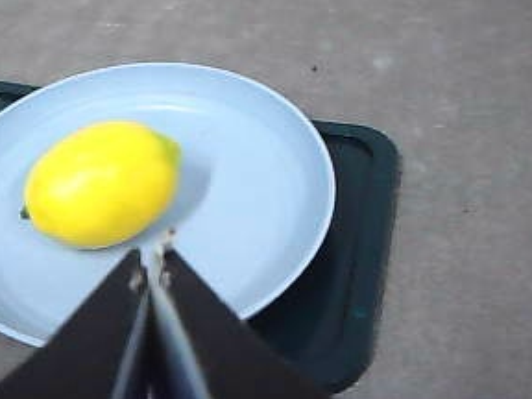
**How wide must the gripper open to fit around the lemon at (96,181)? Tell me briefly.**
About 0.063 m across.

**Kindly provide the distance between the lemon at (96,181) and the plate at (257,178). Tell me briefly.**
Looks like 0.095 m.

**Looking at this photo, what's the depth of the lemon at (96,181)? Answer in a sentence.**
That's 0.380 m.

